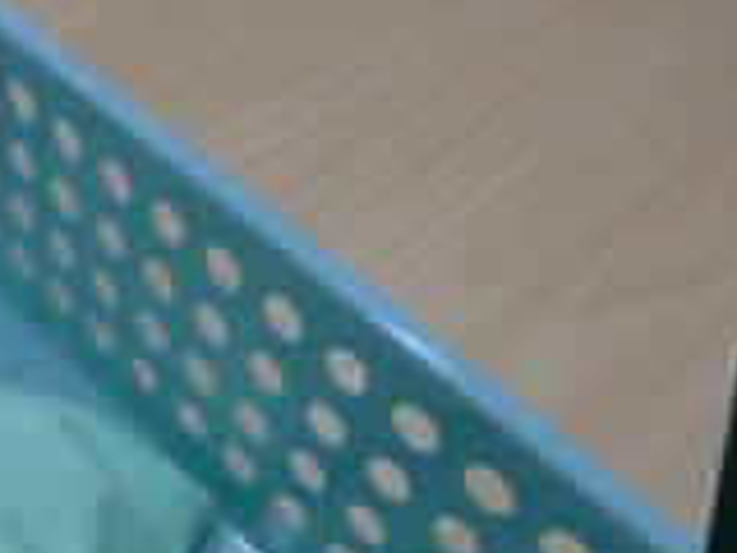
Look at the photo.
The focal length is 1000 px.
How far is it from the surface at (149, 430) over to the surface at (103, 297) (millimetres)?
Approximately 35 mm.
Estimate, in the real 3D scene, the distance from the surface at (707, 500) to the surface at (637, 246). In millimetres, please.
Approximately 88 mm.
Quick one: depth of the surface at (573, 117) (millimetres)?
Approximately 358 mm.
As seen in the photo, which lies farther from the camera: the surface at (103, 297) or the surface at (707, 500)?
The surface at (707, 500).
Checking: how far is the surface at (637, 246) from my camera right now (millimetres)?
Approximately 321 mm.
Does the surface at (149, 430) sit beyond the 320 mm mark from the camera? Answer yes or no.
No.
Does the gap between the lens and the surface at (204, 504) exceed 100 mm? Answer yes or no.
Yes.
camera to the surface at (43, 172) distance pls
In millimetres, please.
Approximately 209 mm.
